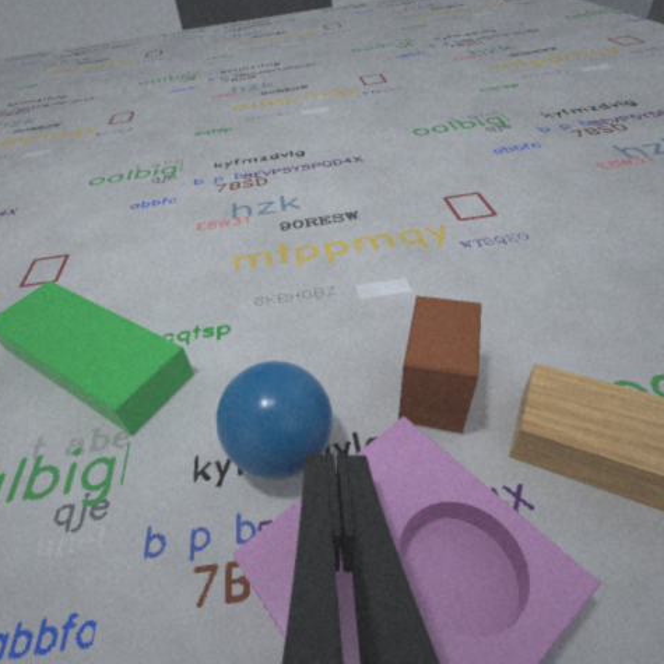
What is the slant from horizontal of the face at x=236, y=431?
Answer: about 52°
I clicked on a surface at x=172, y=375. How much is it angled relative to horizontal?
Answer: about 90°
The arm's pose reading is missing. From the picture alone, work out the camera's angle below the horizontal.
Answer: about 45°
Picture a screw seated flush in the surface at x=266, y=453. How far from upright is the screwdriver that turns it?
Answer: about 65°
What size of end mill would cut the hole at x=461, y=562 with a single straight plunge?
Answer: about 1.4 inches
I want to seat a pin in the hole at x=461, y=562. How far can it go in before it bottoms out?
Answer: about 0.5 inches
